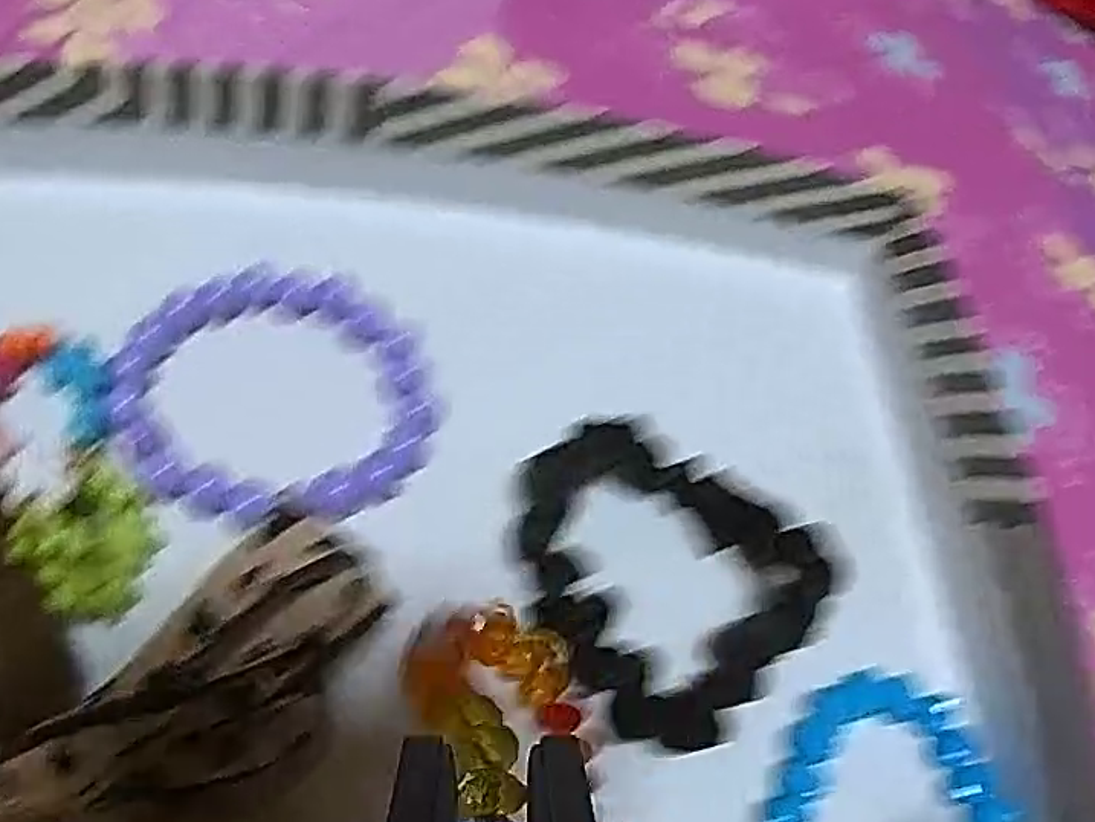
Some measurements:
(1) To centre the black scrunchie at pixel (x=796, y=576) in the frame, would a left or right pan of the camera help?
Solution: right
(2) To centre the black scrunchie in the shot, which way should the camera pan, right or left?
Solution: right
